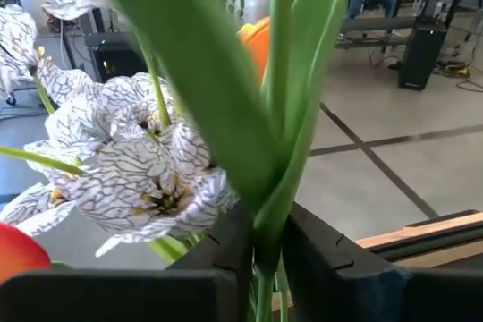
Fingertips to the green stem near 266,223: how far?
2.2cm
